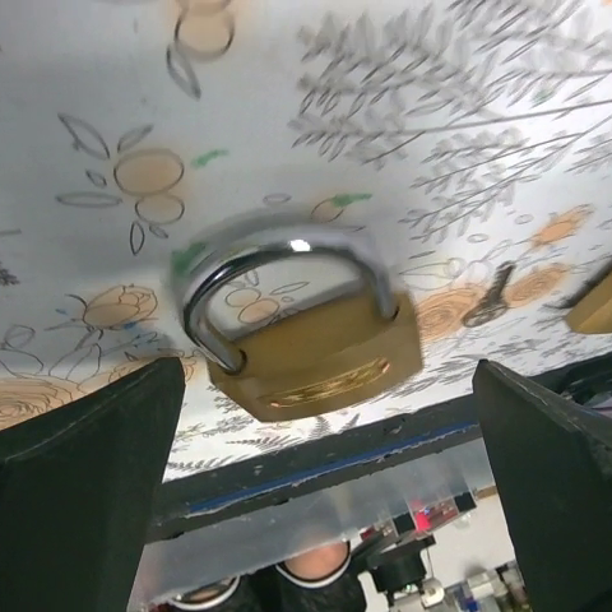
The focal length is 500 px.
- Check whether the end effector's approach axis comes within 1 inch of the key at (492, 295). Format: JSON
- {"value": false}
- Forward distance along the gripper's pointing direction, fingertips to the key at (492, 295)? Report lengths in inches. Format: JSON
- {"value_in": 2}
